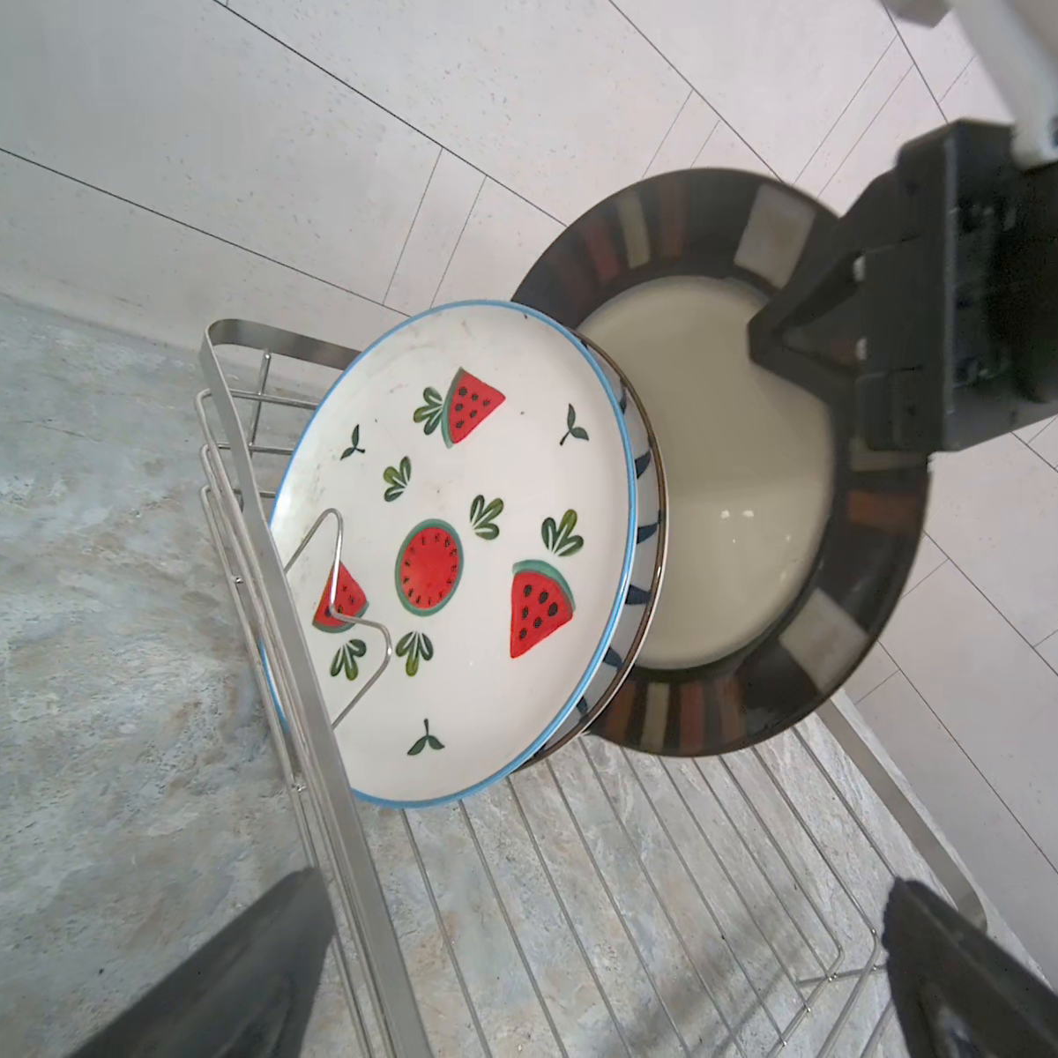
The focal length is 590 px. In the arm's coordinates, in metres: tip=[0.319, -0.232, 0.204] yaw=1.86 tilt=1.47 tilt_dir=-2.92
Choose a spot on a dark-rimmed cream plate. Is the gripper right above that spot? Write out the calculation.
Dark-rimmed cream plate: pixel (711, 512)
Going straight down, the gripper lands: below the picture
Gap right in the picture ≈ 0.053 m
Gap up in the picture ≈ 0.165 m
Picture right, in the arm's axes = (cos(yaw), sin(yaw)) = (cos(1.86), sin(1.86)) = (-0.285, 0.958)
Picture up, in the arm's axes = (-sin(yaw), cos(yaw)) = (-0.958, -0.285)
Move = gap right × picture right + gap up × picture up = 0.053 × (-0.285, 0.958) + 0.165 × (-0.958, -0.285) = (-0.173, 0.004) m
Target = tip + move = (0.319, -0.232) + (-0.173, 0.004) = (0.146, -0.228) m
Distance to move = √((-0.173)² + 0.004²) = 0.173 m
Lined up (within 0.02 m)? 0.173 ≥ 0.02, so no
